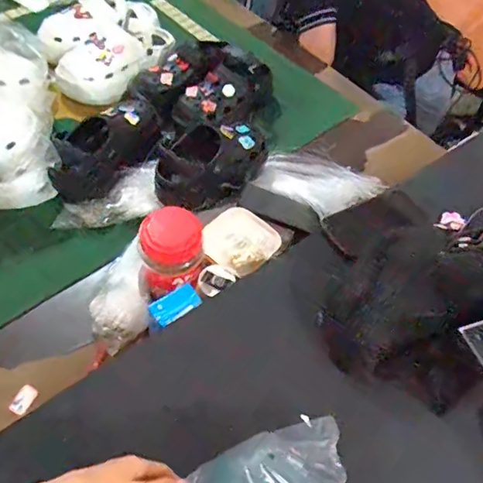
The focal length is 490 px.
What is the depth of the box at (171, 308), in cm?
64.8
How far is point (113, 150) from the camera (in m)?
0.82
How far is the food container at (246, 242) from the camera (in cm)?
77.3
